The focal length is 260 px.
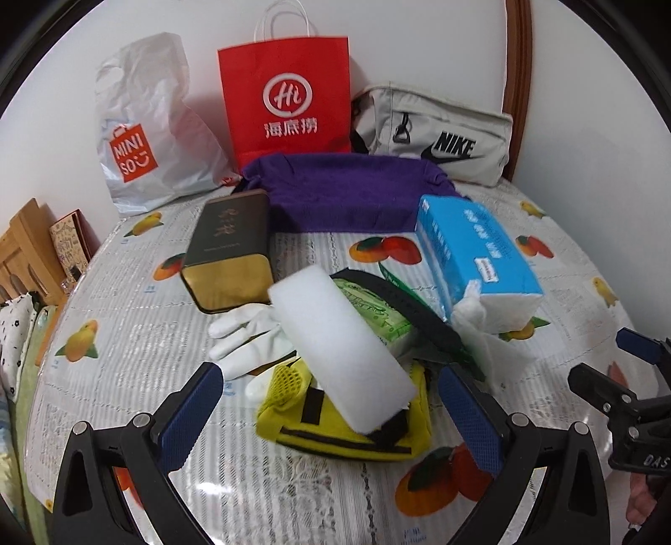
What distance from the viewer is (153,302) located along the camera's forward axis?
0.240m

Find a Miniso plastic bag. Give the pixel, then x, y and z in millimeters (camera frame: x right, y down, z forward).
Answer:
[147, 125], at (-284, -256, 258)

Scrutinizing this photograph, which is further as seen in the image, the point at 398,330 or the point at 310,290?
the point at 398,330

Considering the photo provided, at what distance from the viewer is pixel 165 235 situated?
12.92 inches

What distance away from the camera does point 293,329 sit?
0.377 feet

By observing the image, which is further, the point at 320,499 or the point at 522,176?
the point at 522,176

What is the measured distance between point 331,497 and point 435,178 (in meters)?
0.441

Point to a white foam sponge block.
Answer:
(341, 356)

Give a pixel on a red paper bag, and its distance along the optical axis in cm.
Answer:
(289, 96), 35.2 cm

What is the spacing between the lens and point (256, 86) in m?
0.326

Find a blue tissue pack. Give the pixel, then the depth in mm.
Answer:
[479,256], 193 mm

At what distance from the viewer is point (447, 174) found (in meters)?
0.439

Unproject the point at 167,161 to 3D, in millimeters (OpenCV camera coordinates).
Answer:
(-268, -213, 320)

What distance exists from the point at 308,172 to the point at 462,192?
29.0cm

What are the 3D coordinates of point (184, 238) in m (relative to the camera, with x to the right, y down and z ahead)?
(-0.209, -0.075, 0.319)

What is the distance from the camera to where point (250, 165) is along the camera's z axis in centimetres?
39.5

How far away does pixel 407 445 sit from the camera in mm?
127

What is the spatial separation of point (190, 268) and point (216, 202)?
10.5cm

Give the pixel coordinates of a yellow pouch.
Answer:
[344, 429]

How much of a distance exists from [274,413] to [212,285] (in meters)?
0.125

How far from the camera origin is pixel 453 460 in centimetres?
13.5

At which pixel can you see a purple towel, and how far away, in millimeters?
[347, 192], 382 millimeters

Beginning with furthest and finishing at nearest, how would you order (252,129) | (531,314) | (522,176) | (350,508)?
1. (522,176)
2. (252,129)
3. (531,314)
4. (350,508)
